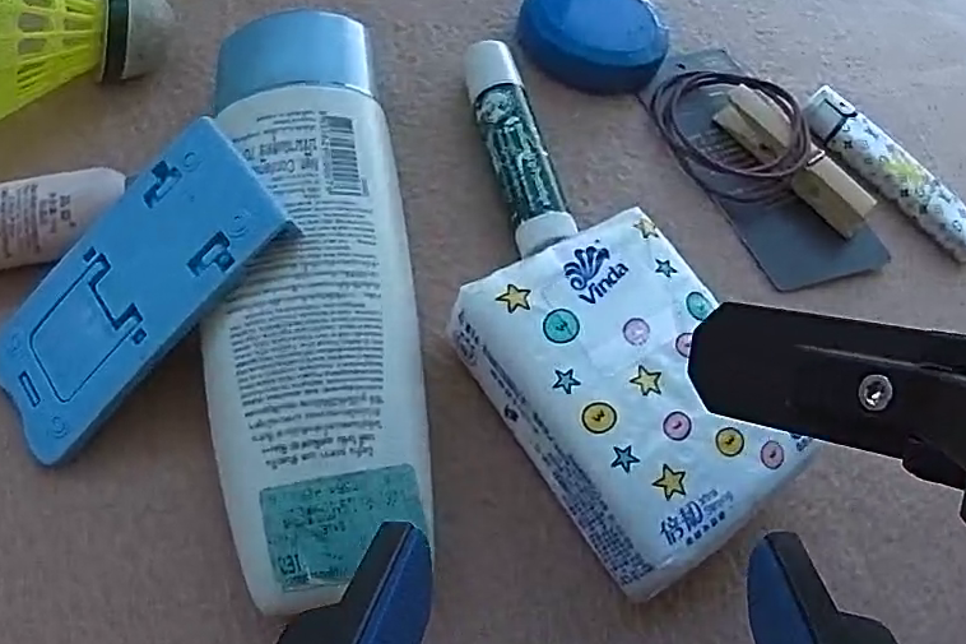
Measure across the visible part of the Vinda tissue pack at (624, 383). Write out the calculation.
True size: about 7.3 cm
Edge pixels: (535, 253), (729, 536)
Apparent size = sqrt((729 - 535)^2 + (536 - 253)^2) = 343 px
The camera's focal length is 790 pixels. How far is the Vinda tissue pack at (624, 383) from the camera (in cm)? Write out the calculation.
Distance = focal length * true size / apparent size = 790 * 7.3 / 343 = 16.8 cm
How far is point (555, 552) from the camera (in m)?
0.171
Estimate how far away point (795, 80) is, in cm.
28.1
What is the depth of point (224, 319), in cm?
14.8
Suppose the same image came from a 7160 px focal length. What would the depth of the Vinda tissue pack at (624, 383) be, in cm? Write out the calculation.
Distance = focal length * true size / apparent size = 7160 * 7.3 / 343 = 152.4 cm
